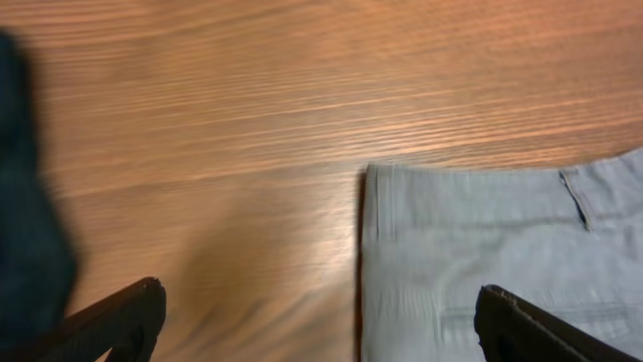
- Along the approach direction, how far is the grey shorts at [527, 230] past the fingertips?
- Estimated 5.0in.
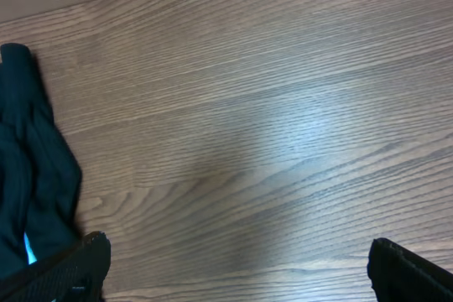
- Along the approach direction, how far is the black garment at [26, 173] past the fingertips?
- Estimated 7.9in.
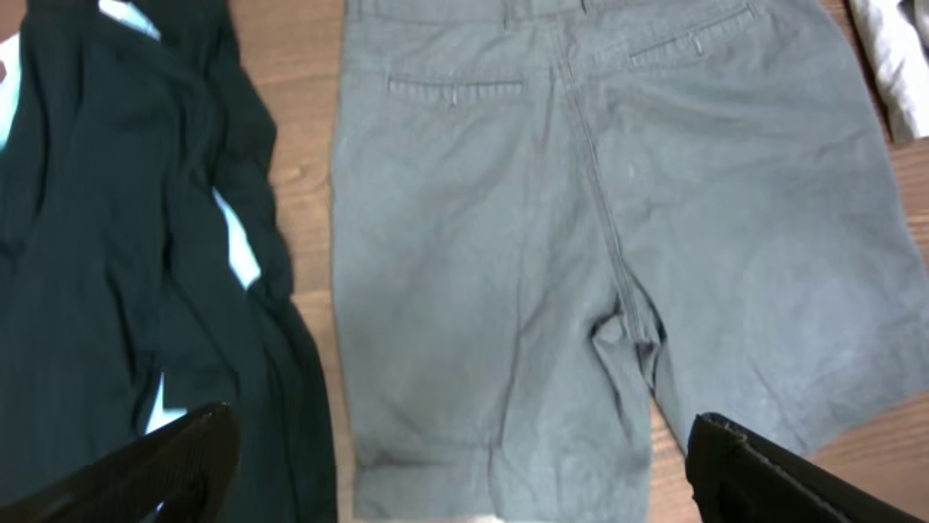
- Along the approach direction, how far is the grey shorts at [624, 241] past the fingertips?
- Estimated 13.9in.
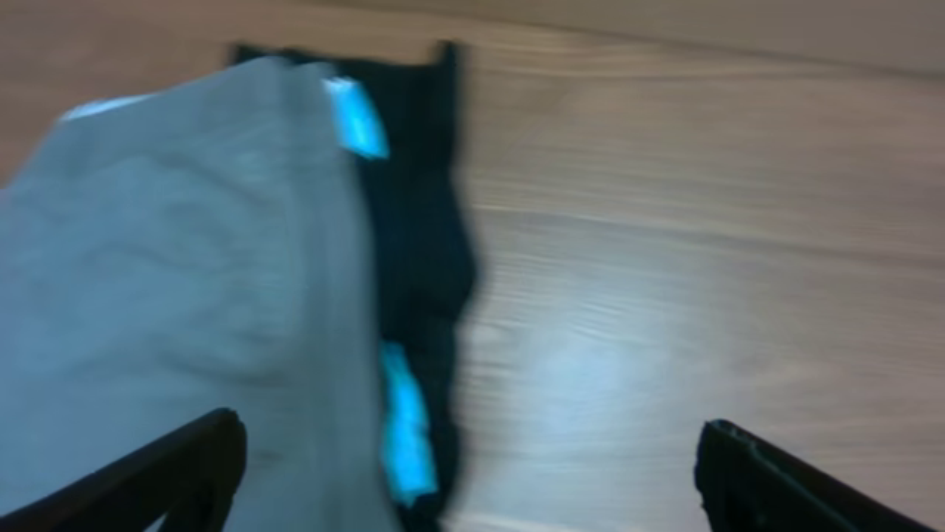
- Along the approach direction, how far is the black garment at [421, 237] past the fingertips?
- Estimated 9.0in.
